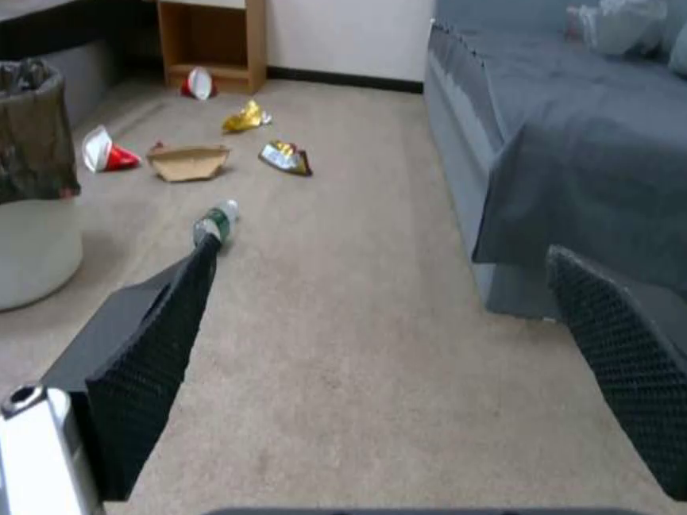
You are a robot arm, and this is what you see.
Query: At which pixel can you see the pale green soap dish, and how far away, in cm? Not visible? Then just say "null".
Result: null
Query: Where in the image do you see the trash can, and how far from the camera (in cm)? Not visible? Then just say "null".
Result: (16, 185), 56 cm
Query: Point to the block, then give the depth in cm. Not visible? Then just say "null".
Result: null
